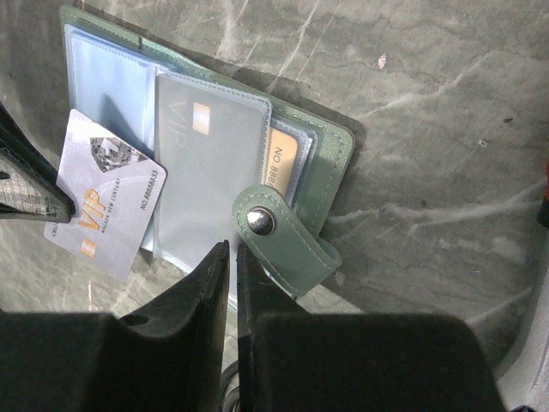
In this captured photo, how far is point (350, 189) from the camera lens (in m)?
0.125

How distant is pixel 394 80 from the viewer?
107 mm

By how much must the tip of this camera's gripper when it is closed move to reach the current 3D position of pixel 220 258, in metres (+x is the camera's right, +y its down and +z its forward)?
(-0.001, -0.001, -0.027)

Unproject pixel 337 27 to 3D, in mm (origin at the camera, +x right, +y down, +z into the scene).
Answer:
(18, -52, 110)

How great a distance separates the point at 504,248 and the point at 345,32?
75mm

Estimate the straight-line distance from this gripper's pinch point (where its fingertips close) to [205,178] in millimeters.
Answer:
31

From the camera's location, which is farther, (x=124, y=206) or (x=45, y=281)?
(x=45, y=281)

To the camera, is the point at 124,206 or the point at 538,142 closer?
the point at 538,142

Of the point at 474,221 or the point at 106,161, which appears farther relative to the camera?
the point at 106,161

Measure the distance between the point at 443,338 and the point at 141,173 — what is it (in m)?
0.157

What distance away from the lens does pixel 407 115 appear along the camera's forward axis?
0.354ft

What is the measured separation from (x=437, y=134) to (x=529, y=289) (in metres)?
0.049

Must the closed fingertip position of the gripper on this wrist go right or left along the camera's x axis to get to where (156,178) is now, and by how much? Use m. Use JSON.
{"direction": "left", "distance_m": 0.036}

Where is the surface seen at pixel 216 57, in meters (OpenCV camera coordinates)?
(-0.022, -0.055, 0.137)

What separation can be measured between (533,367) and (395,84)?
83mm

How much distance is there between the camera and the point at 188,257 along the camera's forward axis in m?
0.174

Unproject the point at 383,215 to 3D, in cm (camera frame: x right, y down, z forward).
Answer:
(3.5, 0.3, 12.2)

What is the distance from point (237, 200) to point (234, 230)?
19 mm

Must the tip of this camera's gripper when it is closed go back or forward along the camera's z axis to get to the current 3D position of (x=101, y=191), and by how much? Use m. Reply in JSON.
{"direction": "forward", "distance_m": 0.038}

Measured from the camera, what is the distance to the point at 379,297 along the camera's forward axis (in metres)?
0.133

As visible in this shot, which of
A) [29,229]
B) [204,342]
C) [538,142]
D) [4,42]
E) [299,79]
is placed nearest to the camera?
[204,342]

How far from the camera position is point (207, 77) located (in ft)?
0.445

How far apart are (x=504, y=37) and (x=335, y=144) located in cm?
5.0

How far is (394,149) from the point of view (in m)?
0.113

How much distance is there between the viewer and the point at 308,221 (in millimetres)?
134

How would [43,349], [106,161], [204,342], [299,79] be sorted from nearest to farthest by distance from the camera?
[43,349] < [204,342] < [299,79] < [106,161]

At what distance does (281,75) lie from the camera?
12.5 cm
